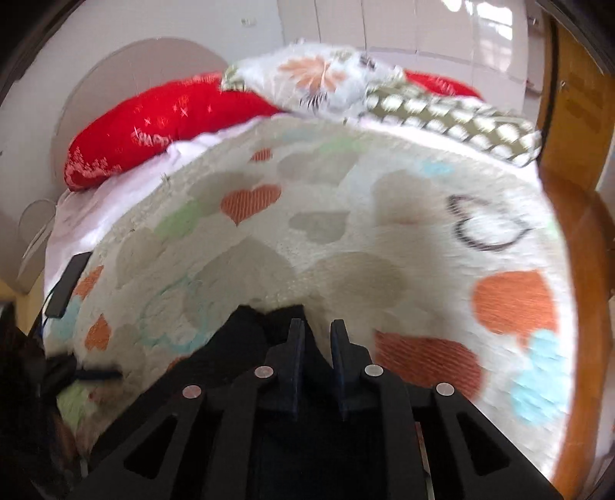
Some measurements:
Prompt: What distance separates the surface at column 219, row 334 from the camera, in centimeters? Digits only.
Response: 17.0

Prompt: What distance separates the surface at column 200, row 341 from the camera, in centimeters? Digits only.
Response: 19.0

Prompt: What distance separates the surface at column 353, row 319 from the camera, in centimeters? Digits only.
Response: 18.5

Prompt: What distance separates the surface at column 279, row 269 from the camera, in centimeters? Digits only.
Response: 23.1

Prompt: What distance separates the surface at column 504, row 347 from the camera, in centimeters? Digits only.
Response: 13.9

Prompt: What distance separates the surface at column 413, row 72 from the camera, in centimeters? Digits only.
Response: 62.6

